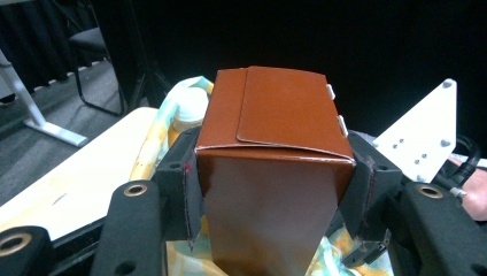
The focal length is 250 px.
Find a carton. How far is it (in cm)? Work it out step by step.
Position in the image: (276, 162)
Endpoints: (199, 170), (352, 170)
Size in the image = 352 - 199 = 153 px
Real size ≈ 5.0 cm
Distance from the camera = focal length × real size / size in the image = 250 × 5.0 / 153 = 8.2 cm
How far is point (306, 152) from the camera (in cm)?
8.0
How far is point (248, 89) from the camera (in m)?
0.111
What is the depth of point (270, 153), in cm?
8.0
